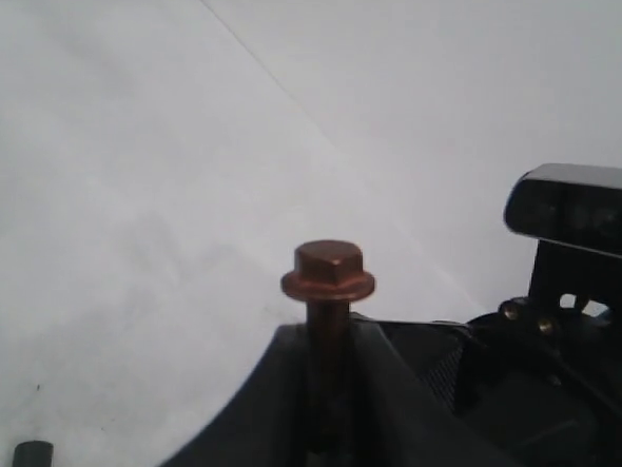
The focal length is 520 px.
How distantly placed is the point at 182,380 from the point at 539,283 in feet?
0.79

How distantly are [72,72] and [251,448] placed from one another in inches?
17.56

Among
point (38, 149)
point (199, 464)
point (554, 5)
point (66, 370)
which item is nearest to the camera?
point (199, 464)

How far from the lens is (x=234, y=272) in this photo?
439mm

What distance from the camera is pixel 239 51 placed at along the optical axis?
65.5 cm

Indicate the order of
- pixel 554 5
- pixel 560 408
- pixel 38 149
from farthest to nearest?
pixel 554 5, pixel 38 149, pixel 560 408

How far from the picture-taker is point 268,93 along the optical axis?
0.64 meters

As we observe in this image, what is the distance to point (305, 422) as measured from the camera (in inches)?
4.16

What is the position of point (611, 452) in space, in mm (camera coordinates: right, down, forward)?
(94, 68, 164)

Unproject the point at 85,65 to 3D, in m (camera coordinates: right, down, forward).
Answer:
(-0.194, -0.145, 0.454)

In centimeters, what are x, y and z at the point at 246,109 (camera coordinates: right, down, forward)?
(-7.4, -14.2, 58.9)

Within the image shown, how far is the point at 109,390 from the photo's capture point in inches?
12.48

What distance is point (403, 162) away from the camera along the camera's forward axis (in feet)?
2.05

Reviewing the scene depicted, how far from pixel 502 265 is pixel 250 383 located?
1.926ft

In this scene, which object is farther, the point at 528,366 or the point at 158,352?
the point at 158,352

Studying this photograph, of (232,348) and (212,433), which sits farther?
(232,348)

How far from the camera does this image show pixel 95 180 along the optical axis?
394 millimetres

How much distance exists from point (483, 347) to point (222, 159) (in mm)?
373

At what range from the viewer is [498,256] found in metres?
0.62

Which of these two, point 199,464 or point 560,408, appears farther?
point 560,408

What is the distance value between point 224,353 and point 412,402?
320 mm

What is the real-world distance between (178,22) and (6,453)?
1.567 ft

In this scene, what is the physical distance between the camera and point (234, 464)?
0.221 ft
